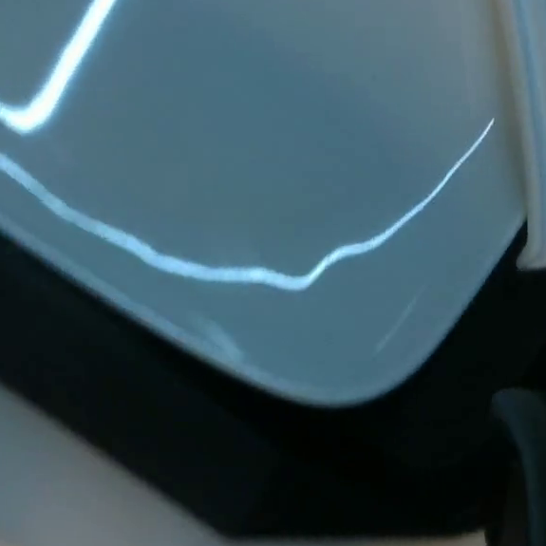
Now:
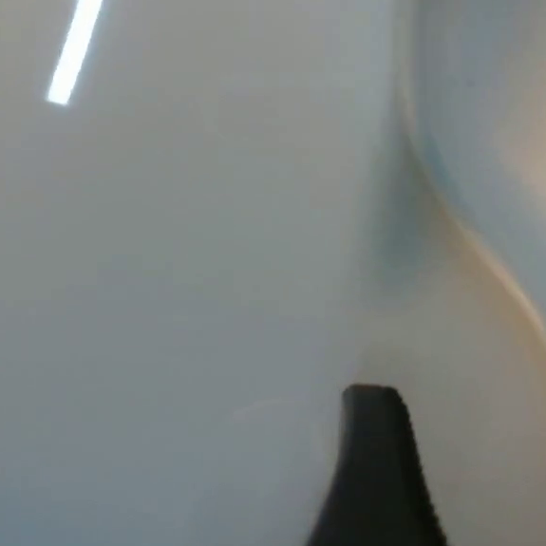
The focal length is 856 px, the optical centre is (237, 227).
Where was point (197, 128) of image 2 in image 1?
out of view
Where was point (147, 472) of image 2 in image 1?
out of view
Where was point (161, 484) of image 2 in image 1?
out of view
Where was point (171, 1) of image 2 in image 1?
out of view
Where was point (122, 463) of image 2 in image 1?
out of view
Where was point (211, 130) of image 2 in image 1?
out of view
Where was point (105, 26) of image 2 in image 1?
out of view
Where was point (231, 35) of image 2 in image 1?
out of view
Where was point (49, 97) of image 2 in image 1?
out of view
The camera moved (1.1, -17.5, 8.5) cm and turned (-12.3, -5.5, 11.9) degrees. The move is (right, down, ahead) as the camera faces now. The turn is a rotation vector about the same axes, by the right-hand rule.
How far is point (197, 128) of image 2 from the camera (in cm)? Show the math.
Match in image 1: out of view, so can't triangulate
Depth by eye ≈ 13.3 cm
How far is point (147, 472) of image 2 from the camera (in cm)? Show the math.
Match in image 1: out of view, so can't triangulate
Depth by eye ≈ 14.3 cm
